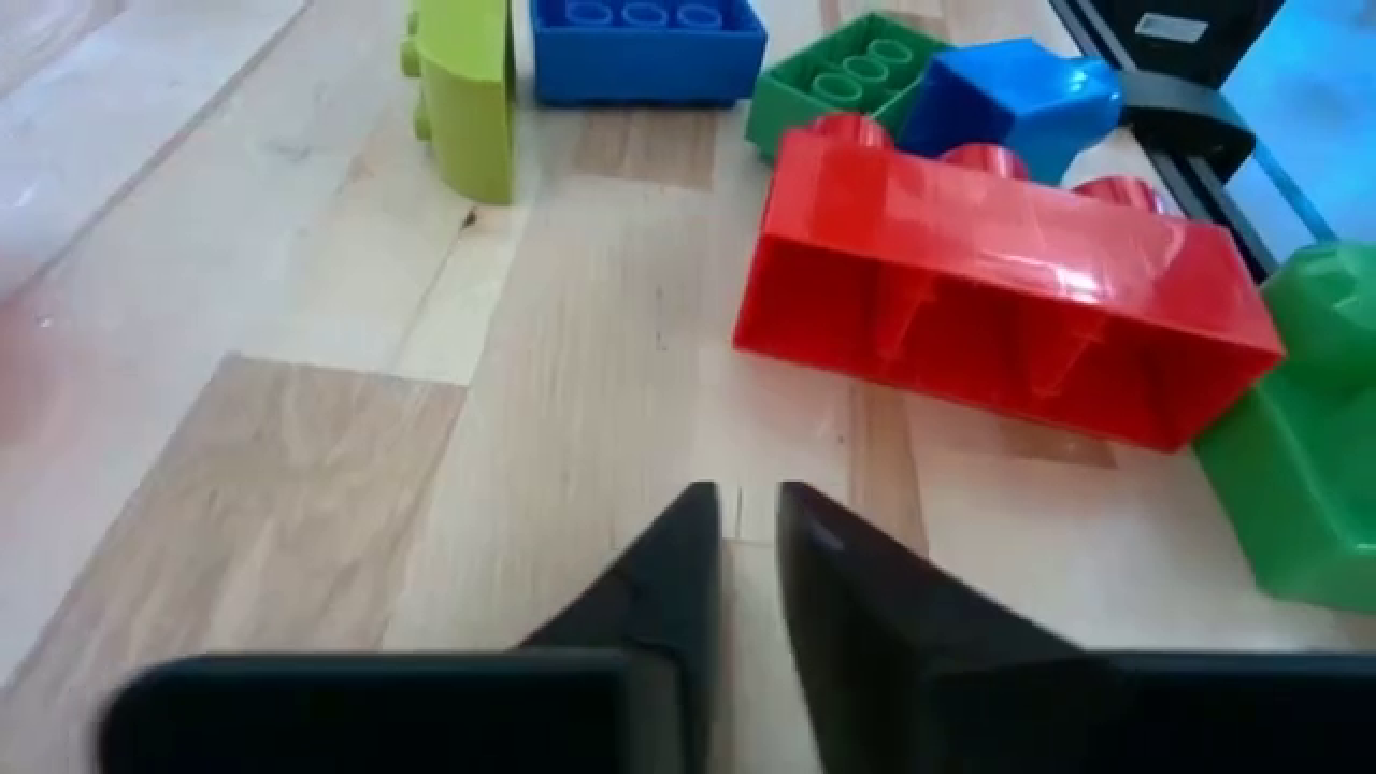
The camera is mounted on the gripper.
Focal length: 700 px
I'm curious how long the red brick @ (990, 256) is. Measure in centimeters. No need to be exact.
10 cm
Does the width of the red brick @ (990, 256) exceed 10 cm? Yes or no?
no
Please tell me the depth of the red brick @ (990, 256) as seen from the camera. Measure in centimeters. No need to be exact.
13 cm
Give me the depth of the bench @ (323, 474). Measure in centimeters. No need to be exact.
12 cm
